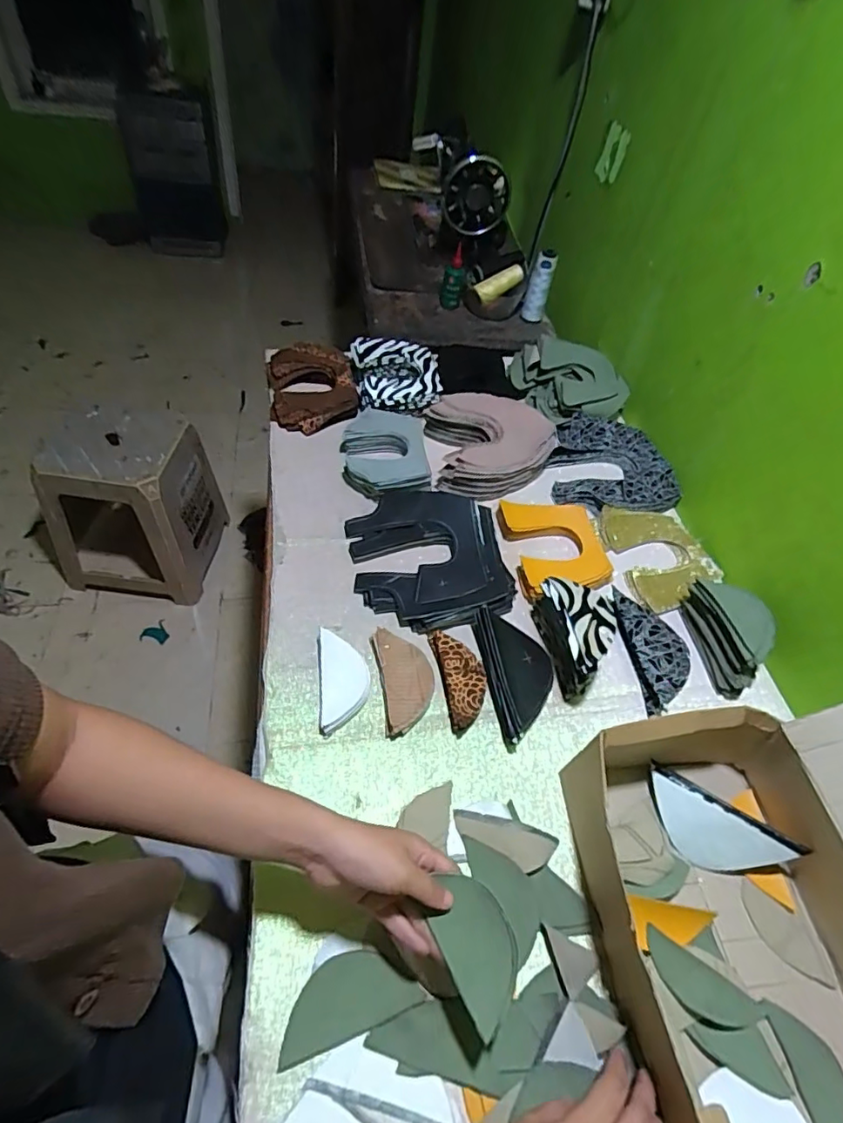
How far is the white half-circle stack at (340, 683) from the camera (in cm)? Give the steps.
Edge pixels: (325, 628), (326, 737)
Real size ≈ 11.8 cm
Apparent size = √((326 − 325)² + (737 − 628)²) = 109 px
Focal length ≈ 550 px
Depth = focal length × real size / apparent size = 550 × 11.8 / 109 = 59.5 cm
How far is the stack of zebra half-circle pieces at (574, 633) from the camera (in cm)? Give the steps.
Edge pixels: (570, 581), (571, 705)
Real size ≈ 14.2 cm
Apparent size = √((571 − 570)² + (705 − 581)²) = 124 px
Depth = focal length × real size / apparent size = 550 × 14.2 / 124 = 63.0 cm
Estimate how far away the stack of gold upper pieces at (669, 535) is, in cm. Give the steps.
Edge pixels: (606, 507), (675, 609)
Real size ≈ 17.2 cm
Apparent size = √((675 − 606)² + (609 − 507)²) = 123 px
Depth = focal length × real size / apparent size = 550 × 17.2 / 123 = 76.9 cm
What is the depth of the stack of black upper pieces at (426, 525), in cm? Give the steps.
Edge pixels: (353, 588), (516, 588)
Real size ≈ 21.1 cm
Apparent size = 516 − 353 = 163 px
Depth = focal length × real size / apparent size = 550 × 21.1 / 163 = 71.2 cm
